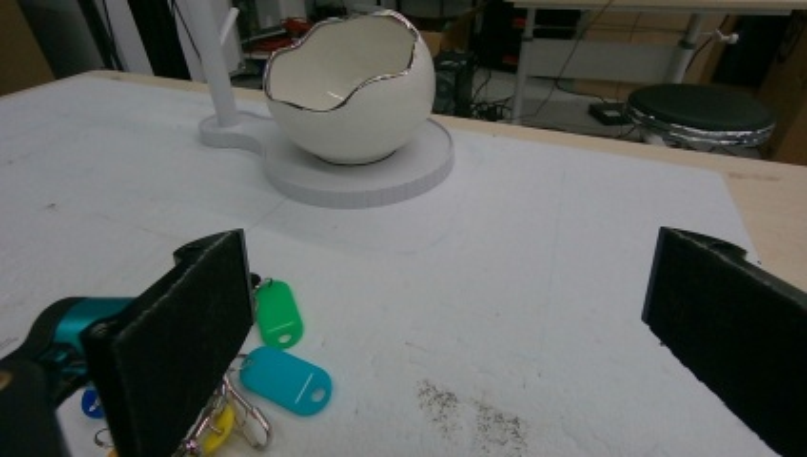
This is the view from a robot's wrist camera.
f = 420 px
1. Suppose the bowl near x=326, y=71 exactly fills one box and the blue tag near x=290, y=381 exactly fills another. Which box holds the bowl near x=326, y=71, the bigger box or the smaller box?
The bigger box
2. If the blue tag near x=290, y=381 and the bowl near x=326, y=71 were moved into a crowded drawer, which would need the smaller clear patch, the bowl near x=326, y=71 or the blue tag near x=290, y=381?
The blue tag
